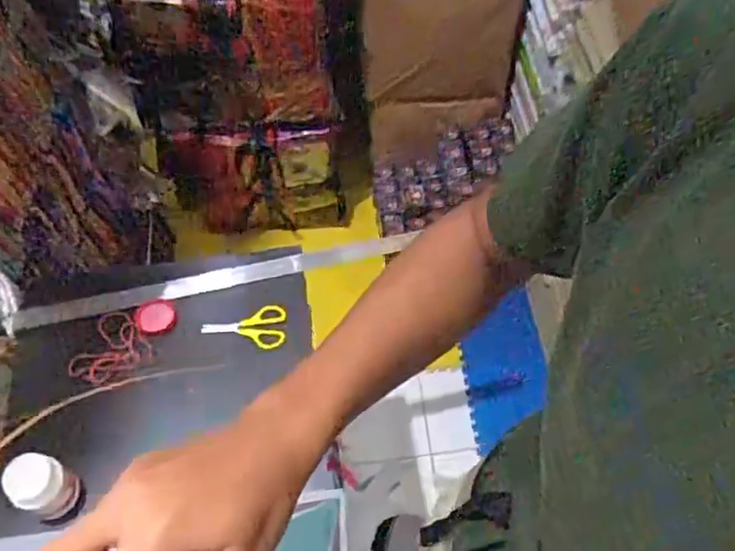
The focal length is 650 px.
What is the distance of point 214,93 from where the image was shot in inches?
60.76

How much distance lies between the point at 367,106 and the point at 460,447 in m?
0.882

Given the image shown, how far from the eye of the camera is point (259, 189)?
1.759m

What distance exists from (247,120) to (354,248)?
2.556 ft

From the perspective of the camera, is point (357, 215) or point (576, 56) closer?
point (576, 56)

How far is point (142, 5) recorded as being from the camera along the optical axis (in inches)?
51.84

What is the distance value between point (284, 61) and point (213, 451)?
1257 mm

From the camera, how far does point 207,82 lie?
1511 mm

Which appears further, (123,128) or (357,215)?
(357,215)

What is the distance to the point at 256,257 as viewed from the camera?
0.968 metres

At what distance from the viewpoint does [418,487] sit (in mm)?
1522

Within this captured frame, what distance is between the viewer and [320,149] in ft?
5.583

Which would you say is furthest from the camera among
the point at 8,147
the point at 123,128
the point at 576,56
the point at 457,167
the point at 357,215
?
the point at 357,215

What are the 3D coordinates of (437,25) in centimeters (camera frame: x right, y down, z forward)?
(16.8, -59.6, 155.2)

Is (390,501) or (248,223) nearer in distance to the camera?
(390,501)

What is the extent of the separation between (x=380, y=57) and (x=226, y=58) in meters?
0.357

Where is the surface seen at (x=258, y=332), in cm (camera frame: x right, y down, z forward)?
(-15.0, 7.9, 90.3)

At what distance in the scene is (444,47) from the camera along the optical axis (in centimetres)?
162.3

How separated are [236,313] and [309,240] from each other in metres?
0.998

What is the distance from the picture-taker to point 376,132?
5.823 feet

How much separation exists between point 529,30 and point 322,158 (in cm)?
60.3

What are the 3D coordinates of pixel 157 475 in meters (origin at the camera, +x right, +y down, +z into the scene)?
(-0.103, 0.099, 0.324)

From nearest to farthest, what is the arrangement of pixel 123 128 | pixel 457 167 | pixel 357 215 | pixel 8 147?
pixel 8 147 → pixel 123 128 → pixel 457 167 → pixel 357 215
